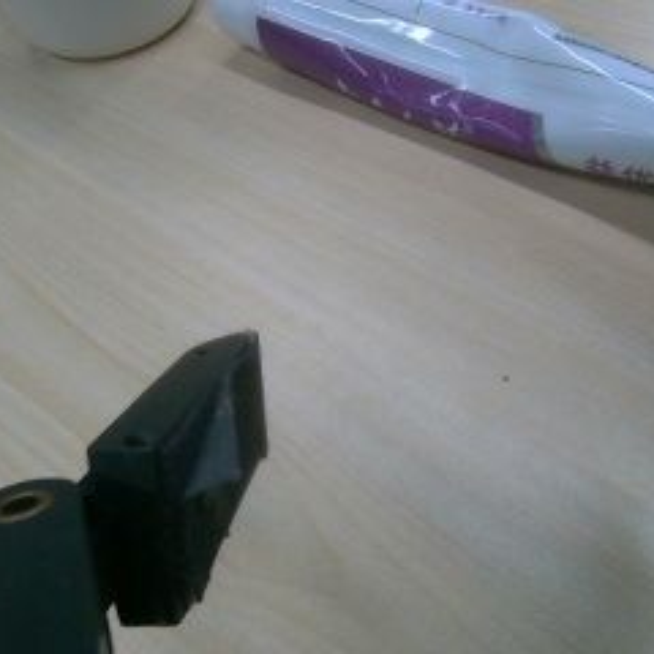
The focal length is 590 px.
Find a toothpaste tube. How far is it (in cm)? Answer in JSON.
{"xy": [467, 66], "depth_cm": 17.0}
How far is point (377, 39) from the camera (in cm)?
17.9
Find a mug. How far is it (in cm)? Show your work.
Location: (80, 28)
Endpoints: (17, 29), (170, 29)
Span in the image = 170 − 17 = 153 px
Physical span ≈ 5.5 cm
Depth = focal length × physical span / span in the image = 590 × 5.5 / 153 = 21.2 cm
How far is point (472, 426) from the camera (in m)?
0.139
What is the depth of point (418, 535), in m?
0.127
